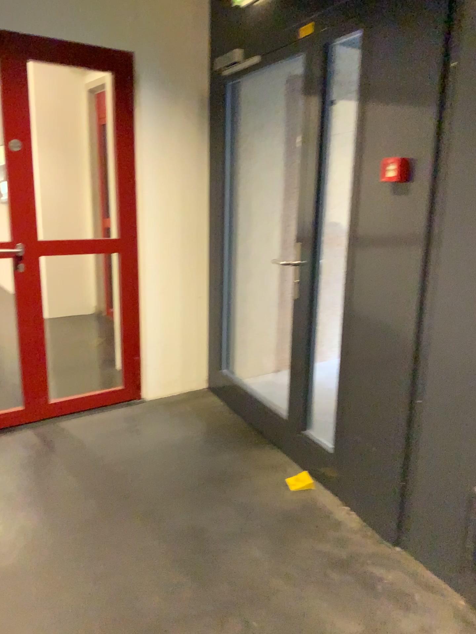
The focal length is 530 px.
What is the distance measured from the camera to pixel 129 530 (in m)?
2.21

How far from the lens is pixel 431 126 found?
6.07 ft

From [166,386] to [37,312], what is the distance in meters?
1.00

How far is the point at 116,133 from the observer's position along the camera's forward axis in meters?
3.49

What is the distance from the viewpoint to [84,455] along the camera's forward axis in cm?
280

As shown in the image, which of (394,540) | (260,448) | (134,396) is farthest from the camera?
(134,396)

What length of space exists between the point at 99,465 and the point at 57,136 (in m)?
1.87

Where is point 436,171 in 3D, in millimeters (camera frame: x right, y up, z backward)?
(696, 510, -1863)

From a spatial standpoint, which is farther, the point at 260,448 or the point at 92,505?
the point at 260,448

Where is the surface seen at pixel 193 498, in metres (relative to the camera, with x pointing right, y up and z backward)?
(-0.21, -0.85, -2.46)

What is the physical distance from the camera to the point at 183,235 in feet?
11.3

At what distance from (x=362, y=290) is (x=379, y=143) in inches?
23.2

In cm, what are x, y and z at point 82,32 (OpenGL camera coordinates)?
(-86, 154, -288)

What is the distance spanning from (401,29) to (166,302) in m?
2.09

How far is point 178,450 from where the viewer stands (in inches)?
114

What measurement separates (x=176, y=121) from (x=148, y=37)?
1.57ft

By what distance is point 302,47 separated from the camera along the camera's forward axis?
8.40 feet

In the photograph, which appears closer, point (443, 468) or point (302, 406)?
point (443, 468)

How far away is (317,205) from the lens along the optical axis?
2.55 m

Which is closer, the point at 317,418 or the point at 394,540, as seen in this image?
the point at 394,540

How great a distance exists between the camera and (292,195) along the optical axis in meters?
3.70

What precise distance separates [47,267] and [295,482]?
71.2 inches

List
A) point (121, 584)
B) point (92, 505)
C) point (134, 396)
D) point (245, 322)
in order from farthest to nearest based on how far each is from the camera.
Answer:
point (245, 322) → point (134, 396) → point (92, 505) → point (121, 584)
